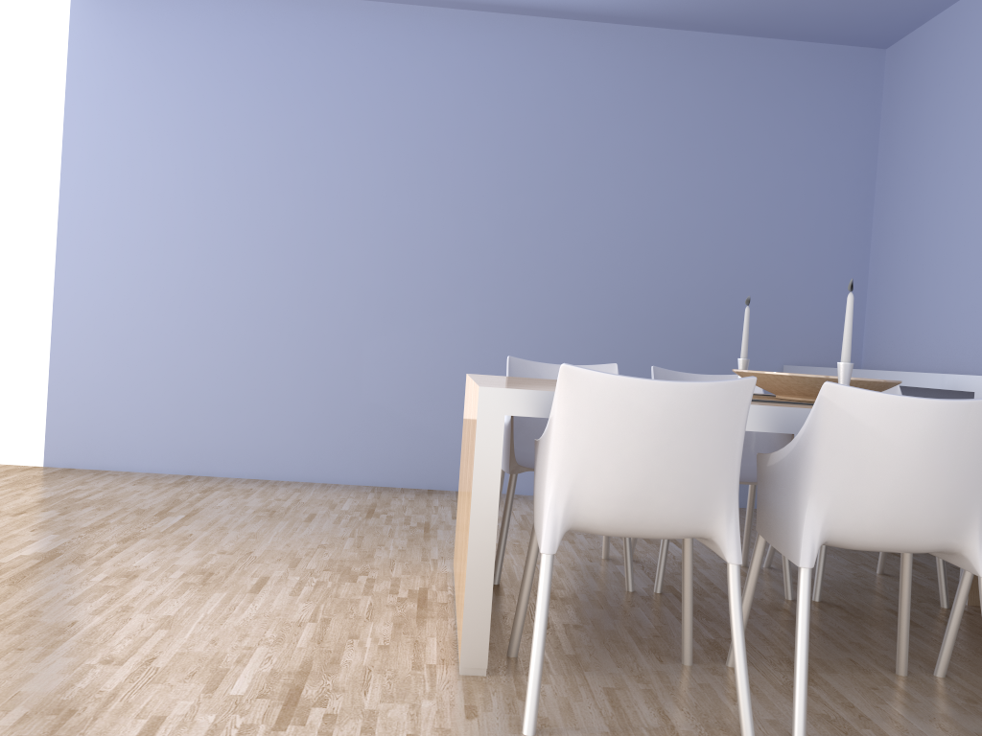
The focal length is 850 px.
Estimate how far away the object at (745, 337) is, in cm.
301.8
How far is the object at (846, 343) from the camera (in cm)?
226.0
